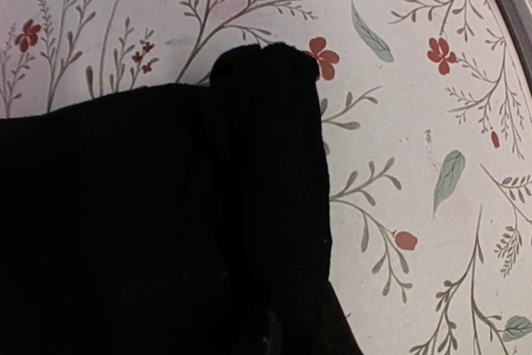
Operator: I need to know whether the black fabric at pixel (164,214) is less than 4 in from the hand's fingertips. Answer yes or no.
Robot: yes
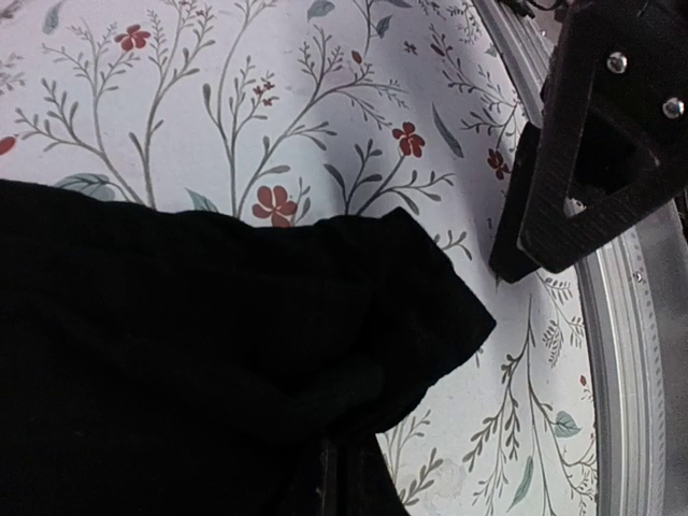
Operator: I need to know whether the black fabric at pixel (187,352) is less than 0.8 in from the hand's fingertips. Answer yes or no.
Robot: no
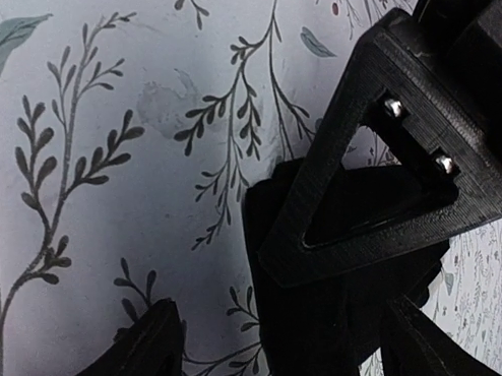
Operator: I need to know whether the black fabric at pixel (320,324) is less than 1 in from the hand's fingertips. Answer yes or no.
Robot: no
